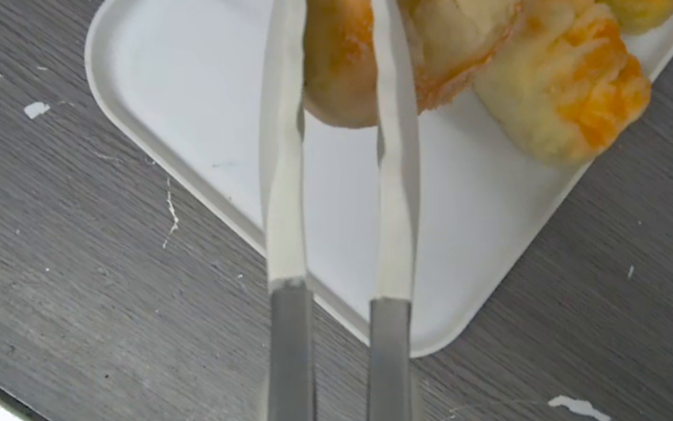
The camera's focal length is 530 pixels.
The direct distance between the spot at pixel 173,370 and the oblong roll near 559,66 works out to 220 mm.
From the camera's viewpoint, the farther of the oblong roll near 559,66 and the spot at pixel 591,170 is the spot at pixel 591,170.
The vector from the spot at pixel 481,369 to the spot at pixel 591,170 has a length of 113 mm.
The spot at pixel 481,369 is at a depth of 267 mm.
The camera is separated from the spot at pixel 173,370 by 259 mm.
